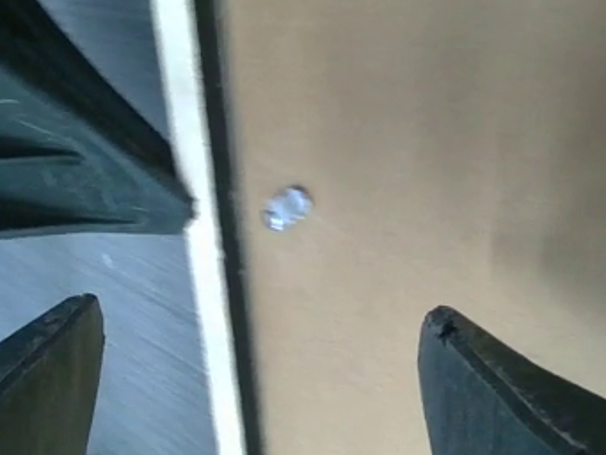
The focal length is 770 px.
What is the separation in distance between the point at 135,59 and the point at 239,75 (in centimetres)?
6.4

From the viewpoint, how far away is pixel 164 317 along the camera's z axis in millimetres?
306

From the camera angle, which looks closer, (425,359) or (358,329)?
(425,359)

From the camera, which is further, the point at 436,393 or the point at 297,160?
the point at 297,160

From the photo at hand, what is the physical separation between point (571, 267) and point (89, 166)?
0.414 feet

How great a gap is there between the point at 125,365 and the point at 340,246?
0.618ft

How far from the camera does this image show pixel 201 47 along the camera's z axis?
19.6cm

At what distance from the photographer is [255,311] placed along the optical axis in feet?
0.78

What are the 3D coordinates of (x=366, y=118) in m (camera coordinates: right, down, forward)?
(0.014, -0.025, 0.176)

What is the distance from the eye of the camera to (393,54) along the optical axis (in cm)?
16.4

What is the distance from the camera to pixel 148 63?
0.805 feet

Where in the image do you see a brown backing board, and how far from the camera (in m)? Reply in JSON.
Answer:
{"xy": [598, 61], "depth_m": 0.136}

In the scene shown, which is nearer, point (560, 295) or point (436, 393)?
point (436, 393)

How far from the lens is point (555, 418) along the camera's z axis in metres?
0.09

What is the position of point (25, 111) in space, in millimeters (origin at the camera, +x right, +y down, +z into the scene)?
(-72, -30, 198)

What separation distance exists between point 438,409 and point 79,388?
6.3 centimetres

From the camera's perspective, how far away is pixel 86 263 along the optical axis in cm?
34.1

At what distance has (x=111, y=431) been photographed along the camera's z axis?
40.4 cm
